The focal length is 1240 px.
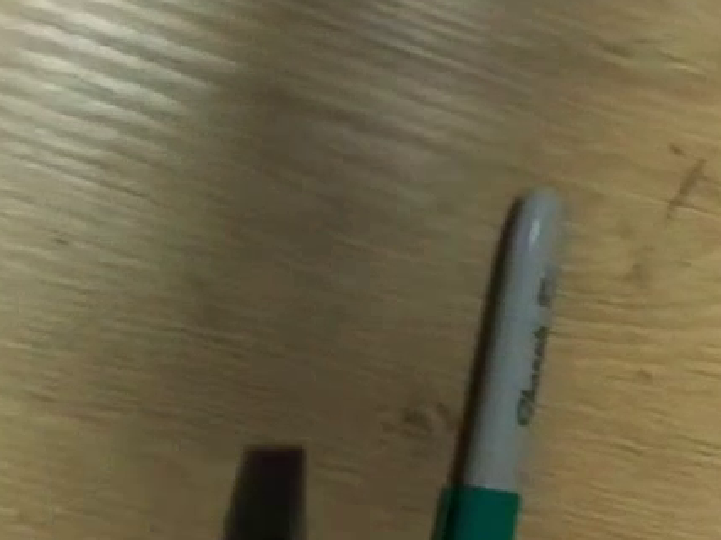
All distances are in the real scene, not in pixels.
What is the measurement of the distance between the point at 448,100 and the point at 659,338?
94 mm

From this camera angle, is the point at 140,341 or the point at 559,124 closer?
the point at 140,341

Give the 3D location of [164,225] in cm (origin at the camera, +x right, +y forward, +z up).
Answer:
(-5.4, 34.4, 1.2)

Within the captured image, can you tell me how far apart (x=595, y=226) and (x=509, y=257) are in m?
0.03

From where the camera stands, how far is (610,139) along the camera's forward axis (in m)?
0.37

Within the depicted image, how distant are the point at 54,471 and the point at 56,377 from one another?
25 millimetres

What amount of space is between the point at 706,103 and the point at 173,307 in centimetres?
17.1

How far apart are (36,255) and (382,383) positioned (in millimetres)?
101

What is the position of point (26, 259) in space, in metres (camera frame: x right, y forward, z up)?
(-0.090, 0.336, 0.003)

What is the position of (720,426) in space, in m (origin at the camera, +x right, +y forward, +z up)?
(0.108, 0.368, -0.047)

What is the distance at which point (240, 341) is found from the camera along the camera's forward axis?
1.130 feet

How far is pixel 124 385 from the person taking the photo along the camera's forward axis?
337mm

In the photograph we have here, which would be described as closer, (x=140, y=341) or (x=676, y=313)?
(x=140, y=341)

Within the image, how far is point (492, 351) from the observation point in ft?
1.13

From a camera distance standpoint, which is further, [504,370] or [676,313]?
[676,313]

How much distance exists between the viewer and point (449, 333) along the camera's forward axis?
0.36 m

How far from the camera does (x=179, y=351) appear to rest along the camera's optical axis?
0.34m

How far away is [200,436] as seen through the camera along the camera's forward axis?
1.113 feet

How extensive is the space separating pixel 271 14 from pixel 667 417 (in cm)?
16.4

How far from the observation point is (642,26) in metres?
0.38

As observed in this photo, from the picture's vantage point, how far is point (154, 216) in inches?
13.53
